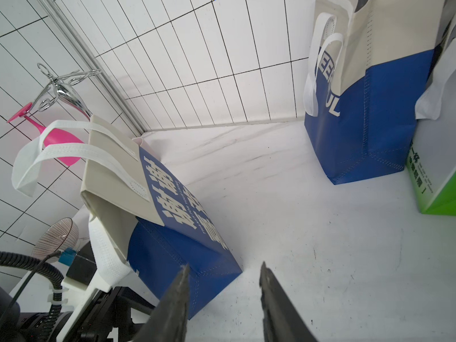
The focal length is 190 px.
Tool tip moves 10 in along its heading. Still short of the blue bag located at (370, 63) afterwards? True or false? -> false
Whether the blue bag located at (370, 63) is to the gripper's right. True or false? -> true
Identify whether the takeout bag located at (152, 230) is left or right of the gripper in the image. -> left
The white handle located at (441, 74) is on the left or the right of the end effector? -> right
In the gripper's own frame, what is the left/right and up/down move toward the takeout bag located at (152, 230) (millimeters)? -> left: 78 mm / down: 58 mm
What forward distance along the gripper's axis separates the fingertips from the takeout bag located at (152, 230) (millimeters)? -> 94 mm
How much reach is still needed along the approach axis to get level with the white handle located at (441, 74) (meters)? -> 0.167 m
